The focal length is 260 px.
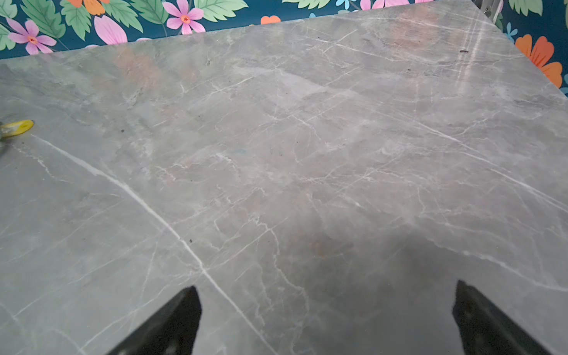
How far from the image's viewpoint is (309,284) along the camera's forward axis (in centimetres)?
17.2

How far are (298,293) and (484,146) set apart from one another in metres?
0.181

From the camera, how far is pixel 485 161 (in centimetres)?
18.5

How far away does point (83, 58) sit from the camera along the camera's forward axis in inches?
16.17

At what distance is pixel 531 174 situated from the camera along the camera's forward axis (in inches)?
6.70

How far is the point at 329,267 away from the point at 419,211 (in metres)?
0.075

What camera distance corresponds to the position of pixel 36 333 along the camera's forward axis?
0.658 ft

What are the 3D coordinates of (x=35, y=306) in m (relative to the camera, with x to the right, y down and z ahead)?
(-0.159, 0.077, 0.211)

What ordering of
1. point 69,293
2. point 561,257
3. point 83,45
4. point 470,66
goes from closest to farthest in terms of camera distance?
1. point 561,257
2. point 69,293
3. point 470,66
4. point 83,45

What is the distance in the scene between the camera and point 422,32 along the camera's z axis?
294 mm

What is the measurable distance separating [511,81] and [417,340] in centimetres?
24.5

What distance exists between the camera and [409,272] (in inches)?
6.30

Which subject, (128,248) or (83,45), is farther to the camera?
(83,45)

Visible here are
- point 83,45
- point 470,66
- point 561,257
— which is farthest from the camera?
point 83,45

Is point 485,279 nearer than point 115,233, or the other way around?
point 485,279

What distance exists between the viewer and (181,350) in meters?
0.088

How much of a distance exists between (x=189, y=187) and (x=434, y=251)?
19.6cm

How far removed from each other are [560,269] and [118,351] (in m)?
0.217

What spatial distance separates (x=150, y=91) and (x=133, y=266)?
20.4 cm

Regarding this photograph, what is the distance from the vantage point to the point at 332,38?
1.067 ft

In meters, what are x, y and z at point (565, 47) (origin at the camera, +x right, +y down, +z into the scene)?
(0.331, -0.143, 0.244)

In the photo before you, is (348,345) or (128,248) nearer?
(348,345)

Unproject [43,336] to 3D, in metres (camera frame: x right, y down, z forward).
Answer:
(-0.144, 0.089, 0.198)
